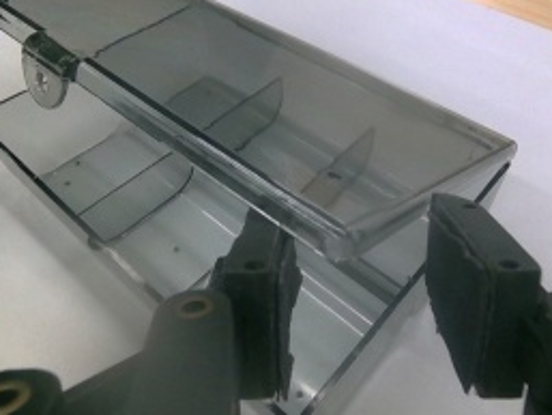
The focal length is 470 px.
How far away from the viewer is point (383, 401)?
0.522 ft

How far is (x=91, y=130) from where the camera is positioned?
0.852ft

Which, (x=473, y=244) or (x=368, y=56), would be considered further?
(x=368, y=56)

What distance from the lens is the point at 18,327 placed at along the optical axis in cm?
19.0

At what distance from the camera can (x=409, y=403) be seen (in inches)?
6.21

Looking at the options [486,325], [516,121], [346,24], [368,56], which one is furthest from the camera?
[346,24]

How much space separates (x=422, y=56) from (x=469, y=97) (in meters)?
0.05

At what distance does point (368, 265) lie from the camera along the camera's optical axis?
188 millimetres

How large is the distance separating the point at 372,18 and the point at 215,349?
303 mm

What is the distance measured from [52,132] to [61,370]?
137 millimetres

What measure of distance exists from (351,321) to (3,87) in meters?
0.25

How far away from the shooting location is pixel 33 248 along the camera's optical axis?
0.21 meters

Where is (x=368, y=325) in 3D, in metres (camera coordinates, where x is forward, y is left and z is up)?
(0.176, -0.035, -0.045)

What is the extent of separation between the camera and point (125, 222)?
21.7 cm

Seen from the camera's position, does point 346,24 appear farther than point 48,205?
Yes

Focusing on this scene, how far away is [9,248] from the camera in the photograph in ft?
0.70

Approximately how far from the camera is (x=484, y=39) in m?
0.29

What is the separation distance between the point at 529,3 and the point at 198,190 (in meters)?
0.32

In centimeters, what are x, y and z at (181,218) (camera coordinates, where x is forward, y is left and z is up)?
(21.5, 4.2, -0.5)

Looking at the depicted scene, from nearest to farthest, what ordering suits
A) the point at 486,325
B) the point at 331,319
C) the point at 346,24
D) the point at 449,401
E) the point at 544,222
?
the point at 486,325 → the point at 449,401 → the point at 331,319 → the point at 544,222 → the point at 346,24

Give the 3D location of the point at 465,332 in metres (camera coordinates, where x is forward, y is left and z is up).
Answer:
(0.076, -0.032, -0.021)

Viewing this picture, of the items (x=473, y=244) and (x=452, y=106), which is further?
(x=452, y=106)
